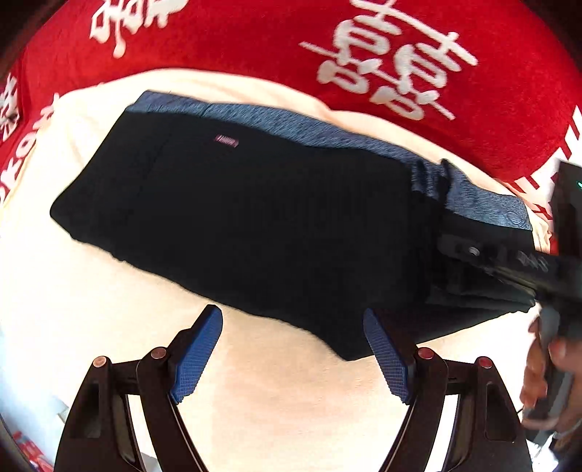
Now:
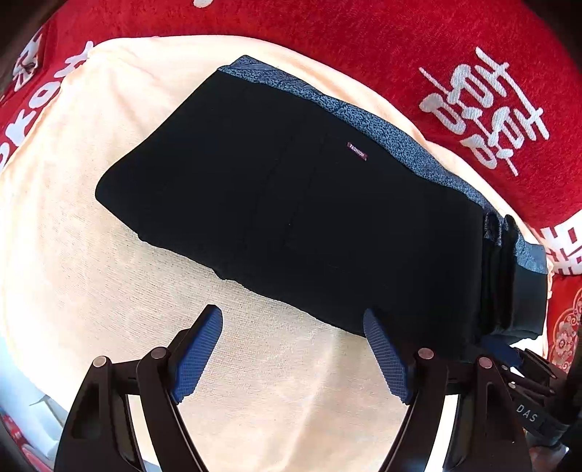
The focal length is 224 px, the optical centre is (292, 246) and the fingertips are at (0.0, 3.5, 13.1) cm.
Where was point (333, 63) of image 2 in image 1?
[223, 68]
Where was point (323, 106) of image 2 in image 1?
[190, 113]
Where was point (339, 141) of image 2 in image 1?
[207, 138]
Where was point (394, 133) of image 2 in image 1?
[266, 112]
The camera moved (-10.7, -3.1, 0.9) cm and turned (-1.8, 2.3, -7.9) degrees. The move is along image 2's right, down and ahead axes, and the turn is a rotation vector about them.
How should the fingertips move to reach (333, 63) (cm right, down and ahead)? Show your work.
In image 1: (223, 68)
Lens distortion: too large to triangulate
Estimated depth ≈ 18.6 cm
Right of the camera ≈ 4.7 cm
Down from the camera ≈ -20.7 cm
From the fingertips = (right, down, depth) - fingertips = (4.7, -20.7, 18.6) - (0.0, 3.5, 13.1) = (4.7, -24.2, 5.5) cm
Would closing now pinch that exact spot? no
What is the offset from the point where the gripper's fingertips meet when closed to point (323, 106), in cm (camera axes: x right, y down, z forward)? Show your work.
In image 1: (190, 113)
Lens distortion: too large to triangulate
Estimated depth ≈ 15.4 cm
Right of the camera ≈ 2.5 cm
Down from the camera ≈ -11.4 cm
From the fingertips = (right, down, depth) - fingertips = (2.5, -11.4, 15.4) - (0.0, 3.5, 13.1) = (2.5, -14.9, 2.3) cm
Would closing now pinch that exact spot? no
